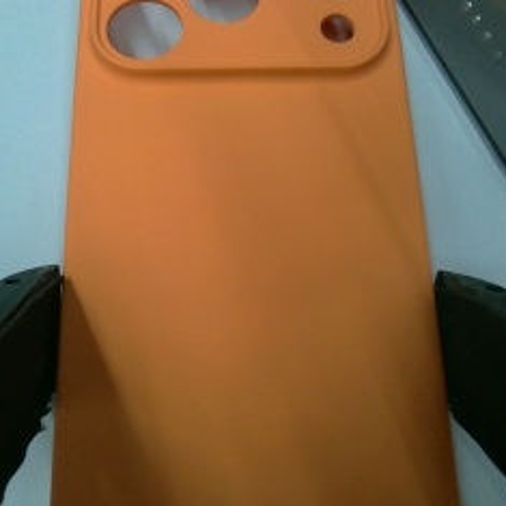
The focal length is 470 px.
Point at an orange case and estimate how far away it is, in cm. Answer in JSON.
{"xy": [250, 403], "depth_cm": 7.6}
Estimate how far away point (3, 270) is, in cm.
10.4
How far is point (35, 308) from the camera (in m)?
0.071
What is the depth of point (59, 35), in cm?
12.0
